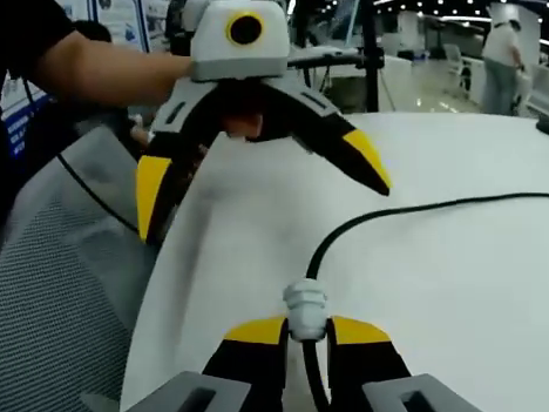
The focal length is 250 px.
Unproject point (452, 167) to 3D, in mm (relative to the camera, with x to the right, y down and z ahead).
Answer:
(280, -60, 318)

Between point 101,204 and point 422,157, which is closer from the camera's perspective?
point 101,204

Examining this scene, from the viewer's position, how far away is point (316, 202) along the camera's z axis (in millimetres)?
302

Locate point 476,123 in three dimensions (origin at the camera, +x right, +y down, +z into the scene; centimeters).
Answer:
(50.8, -20.7, 45.0)

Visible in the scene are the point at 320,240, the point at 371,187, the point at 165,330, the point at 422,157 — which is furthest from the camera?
the point at 422,157

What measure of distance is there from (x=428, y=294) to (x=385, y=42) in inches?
123.21

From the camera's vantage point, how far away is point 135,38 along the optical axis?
155.7 centimetres

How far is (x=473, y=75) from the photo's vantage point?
2665mm

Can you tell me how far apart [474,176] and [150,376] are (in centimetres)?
47.1

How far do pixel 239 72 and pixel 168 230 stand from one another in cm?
22.4

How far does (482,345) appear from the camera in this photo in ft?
0.395

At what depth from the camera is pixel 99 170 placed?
0.247m

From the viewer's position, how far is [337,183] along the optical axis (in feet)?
1.073

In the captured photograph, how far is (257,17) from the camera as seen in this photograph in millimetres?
139

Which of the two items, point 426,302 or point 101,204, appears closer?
point 426,302

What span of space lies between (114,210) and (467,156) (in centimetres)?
54.1

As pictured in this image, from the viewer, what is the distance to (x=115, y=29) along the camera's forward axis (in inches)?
50.24

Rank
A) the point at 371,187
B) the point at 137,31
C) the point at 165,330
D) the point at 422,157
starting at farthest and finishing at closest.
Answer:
1. the point at 137,31
2. the point at 422,157
3. the point at 165,330
4. the point at 371,187

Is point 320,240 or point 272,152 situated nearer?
point 320,240

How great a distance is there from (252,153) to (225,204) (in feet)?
0.500

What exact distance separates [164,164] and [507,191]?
0.421 m

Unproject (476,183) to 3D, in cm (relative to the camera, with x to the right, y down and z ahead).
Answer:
(29.3, -3.1, 27.4)

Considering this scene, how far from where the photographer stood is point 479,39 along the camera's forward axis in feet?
9.940
